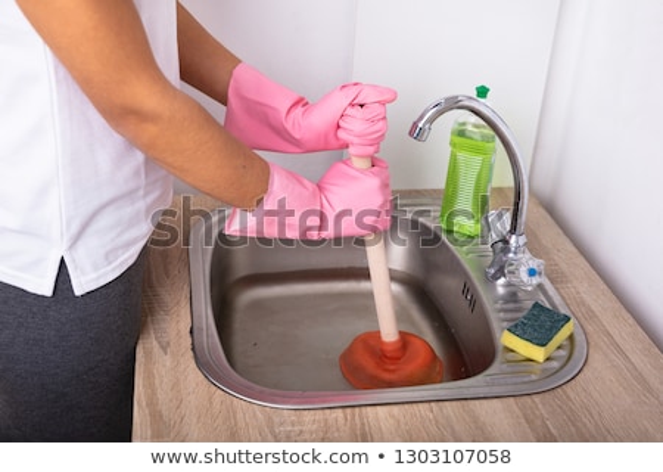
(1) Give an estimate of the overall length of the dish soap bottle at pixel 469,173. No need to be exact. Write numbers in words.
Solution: twenty-two centimetres
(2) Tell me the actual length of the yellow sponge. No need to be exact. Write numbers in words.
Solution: ten centimetres
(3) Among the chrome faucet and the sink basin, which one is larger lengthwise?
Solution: the sink basin
